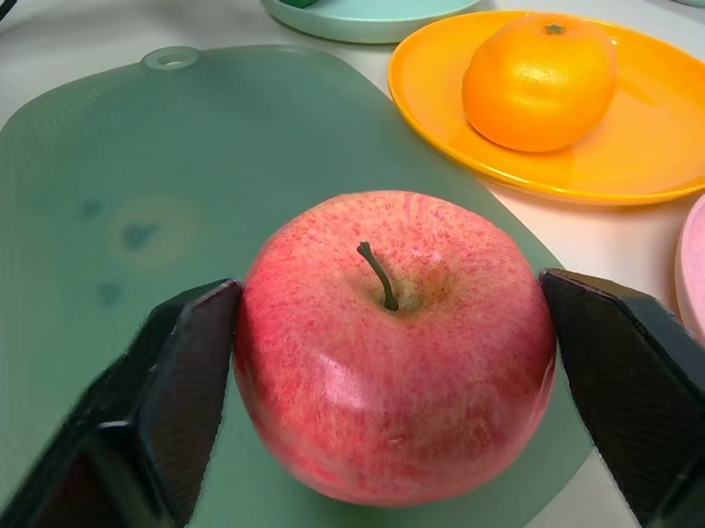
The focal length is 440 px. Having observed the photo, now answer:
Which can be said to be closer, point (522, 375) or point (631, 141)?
point (522, 375)

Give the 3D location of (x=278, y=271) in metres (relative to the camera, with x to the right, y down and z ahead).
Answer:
(-0.014, 0.001, 0.090)

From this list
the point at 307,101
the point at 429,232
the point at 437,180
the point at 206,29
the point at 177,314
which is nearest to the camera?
the point at 177,314

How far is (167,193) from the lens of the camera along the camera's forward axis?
0.213 metres

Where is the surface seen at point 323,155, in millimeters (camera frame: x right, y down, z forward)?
(-13, -58, 232)

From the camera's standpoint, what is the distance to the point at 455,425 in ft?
0.245

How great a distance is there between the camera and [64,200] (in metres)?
0.208

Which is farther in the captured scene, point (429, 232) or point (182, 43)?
point (182, 43)

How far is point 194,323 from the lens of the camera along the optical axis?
0.236ft

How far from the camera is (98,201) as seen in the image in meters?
0.208

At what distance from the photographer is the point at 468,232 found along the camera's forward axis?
0.332 feet

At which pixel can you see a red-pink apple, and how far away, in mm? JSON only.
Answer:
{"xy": [391, 341], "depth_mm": 79}

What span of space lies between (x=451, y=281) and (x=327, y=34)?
11.74 inches

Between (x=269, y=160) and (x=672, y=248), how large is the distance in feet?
0.649

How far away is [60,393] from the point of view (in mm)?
147

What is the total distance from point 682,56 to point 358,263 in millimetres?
309

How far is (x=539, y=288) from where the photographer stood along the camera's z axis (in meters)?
0.095

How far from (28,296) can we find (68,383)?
0.049m
